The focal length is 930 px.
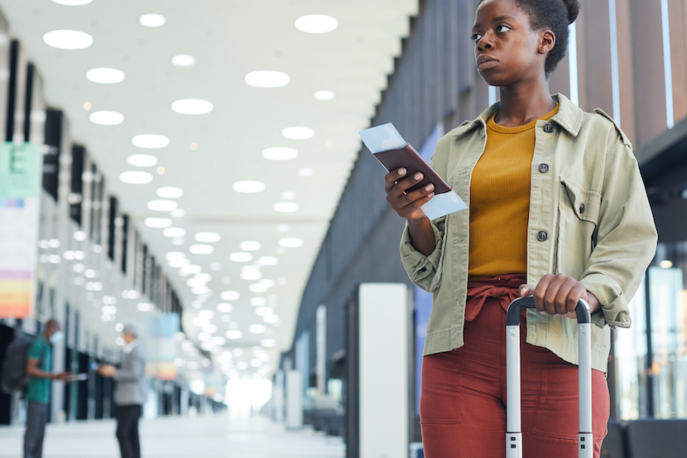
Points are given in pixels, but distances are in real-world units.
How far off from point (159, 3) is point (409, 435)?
8364mm

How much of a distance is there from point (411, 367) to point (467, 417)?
8711 millimetres

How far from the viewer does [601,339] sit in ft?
6.80

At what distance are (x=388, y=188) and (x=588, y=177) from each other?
0.46 metres

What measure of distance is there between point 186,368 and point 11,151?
45.9 m

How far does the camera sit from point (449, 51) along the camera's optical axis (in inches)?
529

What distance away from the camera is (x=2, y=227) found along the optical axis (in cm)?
1580

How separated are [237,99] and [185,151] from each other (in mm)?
4299

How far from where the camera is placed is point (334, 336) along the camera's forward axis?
28972 millimetres

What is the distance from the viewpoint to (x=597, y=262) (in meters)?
2.02

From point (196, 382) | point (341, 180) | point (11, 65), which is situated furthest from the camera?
point (196, 382)

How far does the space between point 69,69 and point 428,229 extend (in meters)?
17.4

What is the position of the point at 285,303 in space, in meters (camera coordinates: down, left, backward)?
(4.27, 3.34, -53.60)

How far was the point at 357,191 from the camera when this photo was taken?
2364 centimetres

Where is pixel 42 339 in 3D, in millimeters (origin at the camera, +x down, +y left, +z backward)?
(1137, 3087, -9668)

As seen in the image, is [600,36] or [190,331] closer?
[600,36]

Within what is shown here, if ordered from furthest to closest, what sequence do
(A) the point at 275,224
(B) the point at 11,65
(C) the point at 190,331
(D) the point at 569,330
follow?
1. (C) the point at 190,331
2. (A) the point at 275,224
3. (B) the point at 11,65
4. (D) the point at 569,330

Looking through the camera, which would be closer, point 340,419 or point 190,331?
point 340,419

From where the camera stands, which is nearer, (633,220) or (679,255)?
(633,220)

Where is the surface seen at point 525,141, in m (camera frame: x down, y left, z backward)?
(-0.21, -0.44, -2.21)

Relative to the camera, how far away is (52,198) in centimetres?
2195

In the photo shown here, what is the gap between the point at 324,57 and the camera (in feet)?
56.2

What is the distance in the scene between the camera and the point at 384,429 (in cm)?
1012
